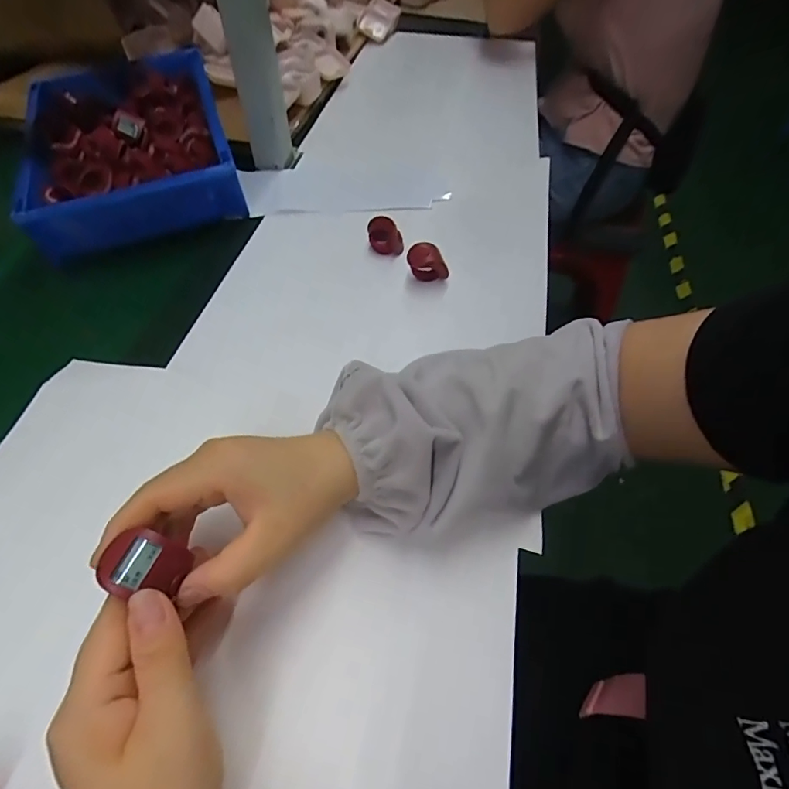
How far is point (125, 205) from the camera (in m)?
0.565
